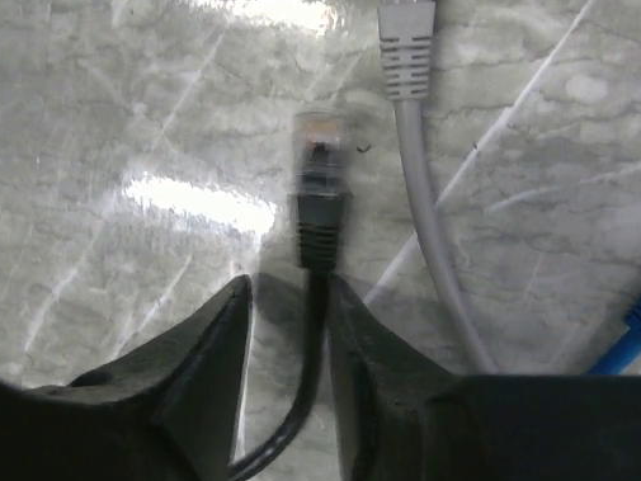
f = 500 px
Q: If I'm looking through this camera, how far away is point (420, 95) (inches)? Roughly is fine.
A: 5
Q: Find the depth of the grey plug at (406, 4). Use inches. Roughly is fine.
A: 5
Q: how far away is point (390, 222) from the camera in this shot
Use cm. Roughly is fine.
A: 15
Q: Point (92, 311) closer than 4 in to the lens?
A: no
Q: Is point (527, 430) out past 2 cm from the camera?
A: yes
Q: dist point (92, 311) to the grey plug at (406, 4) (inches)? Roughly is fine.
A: 5
